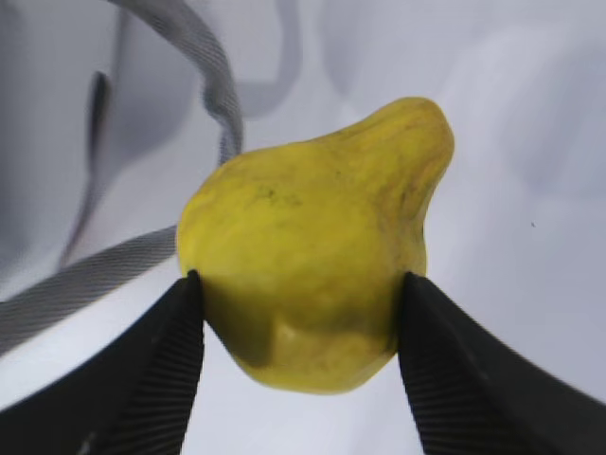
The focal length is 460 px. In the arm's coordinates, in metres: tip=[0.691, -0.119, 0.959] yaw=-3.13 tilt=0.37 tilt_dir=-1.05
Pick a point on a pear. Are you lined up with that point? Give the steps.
Pear: pixel (311, 246)
Spot straight below the gripper: (300, 307)
Gap right in the image ≈ 0.005 m
Gap up in the image ≈ 0.019 m
Image right, in the arm's axes = (cos(yaw), sin(yaw)) = (cos(-3.13), sin(-3.13)) = (-1.000, -0.012)
Image up, in the arm's axes = (-sin(yaw), cos(yaw)) = (0.012, -1.000)
Move = gap right · image right + gap up · image up = 0.005 · (-1.000, -0.012) + 0.019 · (0.012, -1.000) = (-0.005, -0.019) m
Target = tip + move = (0.691, -0.119) + (-0.005, -0.019) = (0.686, -0.138) m
Length of the move = √((-0.005)² + (-0.019)²) = 0.01965 m
Lined up (within 0.02 m)? 0.01965 < 0.02, so yes
